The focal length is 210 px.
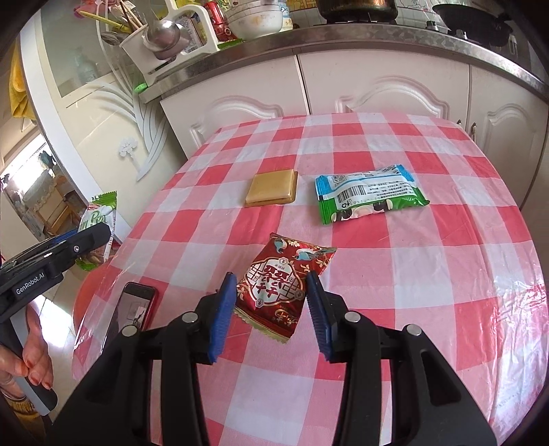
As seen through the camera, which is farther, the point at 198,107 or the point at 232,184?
the point at 198,107

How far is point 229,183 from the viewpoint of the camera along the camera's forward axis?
1.008 feet

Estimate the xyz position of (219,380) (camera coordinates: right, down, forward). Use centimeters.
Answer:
(-4.1, 12.4, 12.8)

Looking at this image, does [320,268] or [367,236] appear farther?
[367,236]

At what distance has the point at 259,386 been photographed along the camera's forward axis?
12.0 centimetres

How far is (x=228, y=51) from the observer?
332 millimetres

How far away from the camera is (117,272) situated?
9.65 inches

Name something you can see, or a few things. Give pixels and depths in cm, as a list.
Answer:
- red-checked table (412,274): 14.3 cm
- red snack packet (281,285): 12.0 cm
- tan square biscuit (273,192): 24.8 cm
- phone (132,316): 18.0 cm
- blue-green wrapper (367,192): 19.4 cm

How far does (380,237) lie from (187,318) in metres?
0.171

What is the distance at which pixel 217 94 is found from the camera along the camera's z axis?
1.442 ft

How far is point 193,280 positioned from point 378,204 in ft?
0.659

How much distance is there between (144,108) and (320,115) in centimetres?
53.1

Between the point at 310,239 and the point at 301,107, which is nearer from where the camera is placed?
the point at 310,239

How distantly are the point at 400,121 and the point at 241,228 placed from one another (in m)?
0.362

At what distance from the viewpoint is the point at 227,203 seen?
0.897 feet

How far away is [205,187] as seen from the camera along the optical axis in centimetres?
32.0

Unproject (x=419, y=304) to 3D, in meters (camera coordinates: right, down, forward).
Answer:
(0.115, 0.063, 0.125)

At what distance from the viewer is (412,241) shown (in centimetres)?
16.2
